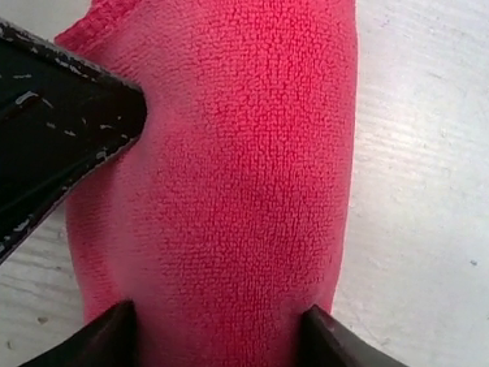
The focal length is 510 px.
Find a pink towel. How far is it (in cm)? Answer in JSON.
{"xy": [213, 227], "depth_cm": 12.5}
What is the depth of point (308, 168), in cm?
12.6
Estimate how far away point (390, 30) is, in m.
0.173
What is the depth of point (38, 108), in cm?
11.3
